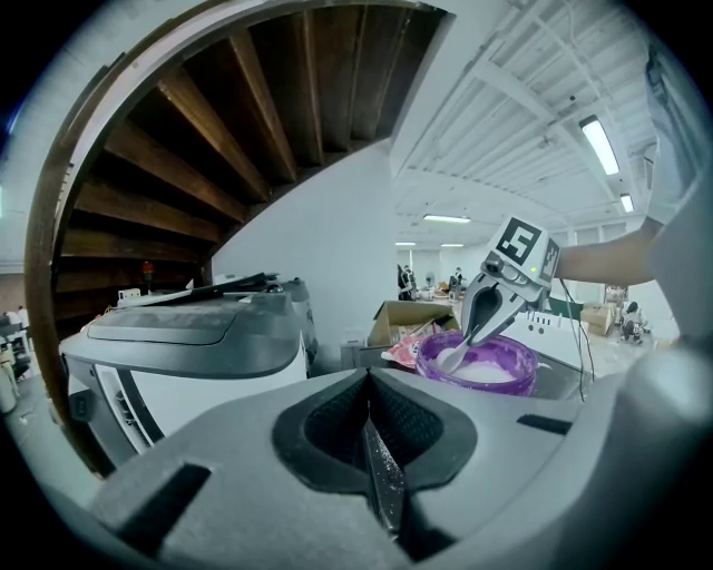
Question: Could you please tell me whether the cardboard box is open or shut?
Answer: Open

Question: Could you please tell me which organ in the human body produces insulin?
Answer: The pancreas

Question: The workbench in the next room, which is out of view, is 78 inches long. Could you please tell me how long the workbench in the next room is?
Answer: 78 inches

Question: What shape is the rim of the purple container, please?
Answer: Round

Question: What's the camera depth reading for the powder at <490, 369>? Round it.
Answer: About 0.2 metres

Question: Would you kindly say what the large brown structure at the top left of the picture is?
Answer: It is the underside of a wooden staircase.

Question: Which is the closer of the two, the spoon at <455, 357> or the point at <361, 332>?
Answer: The spoon at <455, 357>

